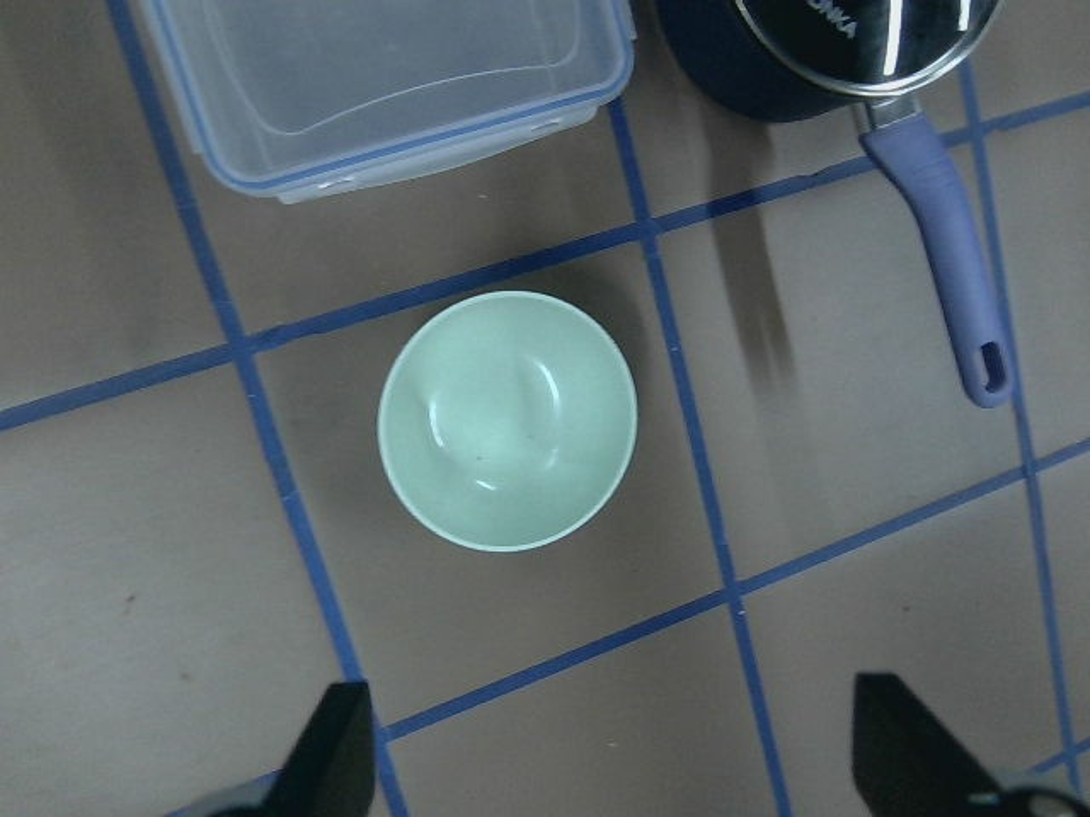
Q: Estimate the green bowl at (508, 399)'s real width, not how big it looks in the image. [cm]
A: Roughly 13.5 centimeters
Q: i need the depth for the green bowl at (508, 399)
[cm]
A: Roughly 45.3 centimeters
